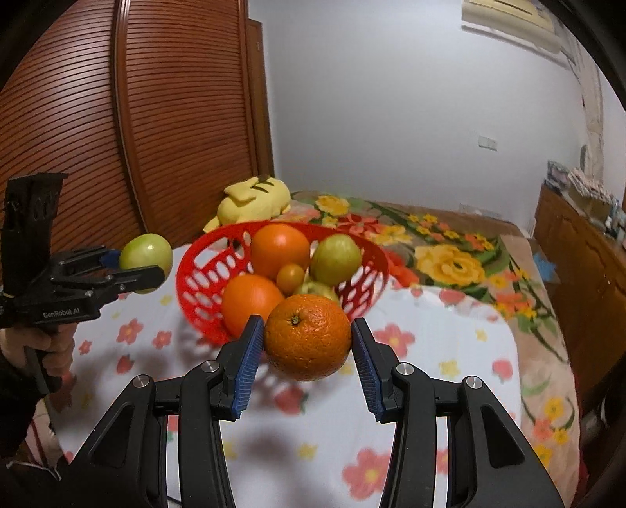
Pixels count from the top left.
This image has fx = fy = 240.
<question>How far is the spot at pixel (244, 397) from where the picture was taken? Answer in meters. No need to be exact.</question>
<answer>Approx. 0.08 m.</answer>
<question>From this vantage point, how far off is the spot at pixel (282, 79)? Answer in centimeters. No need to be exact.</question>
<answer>Approx. 174 cm.</answer>
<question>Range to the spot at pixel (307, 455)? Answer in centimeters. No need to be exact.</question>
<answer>Approx. 17 cm.</answer>
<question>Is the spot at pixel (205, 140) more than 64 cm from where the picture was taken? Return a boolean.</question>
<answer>True</answer>
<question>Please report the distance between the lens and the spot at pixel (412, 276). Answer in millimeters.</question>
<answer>Approx. 790 mm.</answer>
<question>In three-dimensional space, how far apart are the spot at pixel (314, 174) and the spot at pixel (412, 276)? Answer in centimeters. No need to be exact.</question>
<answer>Approx. 167 cm.</answer>
